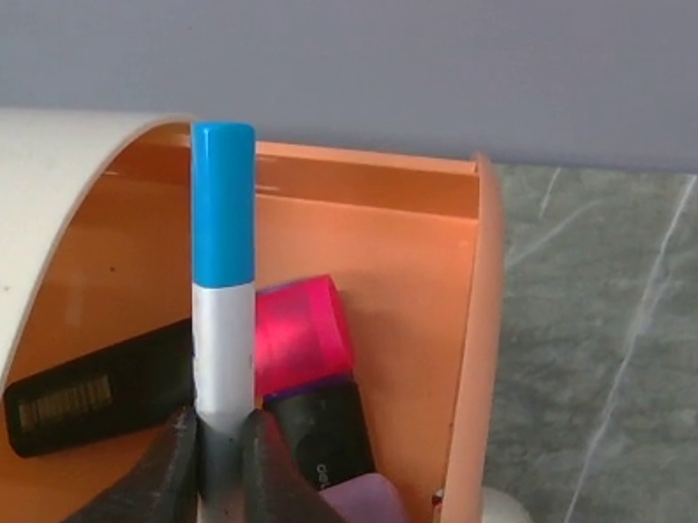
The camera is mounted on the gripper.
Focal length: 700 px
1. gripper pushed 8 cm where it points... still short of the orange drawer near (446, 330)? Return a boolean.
false
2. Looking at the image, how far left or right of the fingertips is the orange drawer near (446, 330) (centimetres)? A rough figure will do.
It's 6 cm to the right.
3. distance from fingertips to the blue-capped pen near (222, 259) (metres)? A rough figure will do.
I estimate 0.04 m.
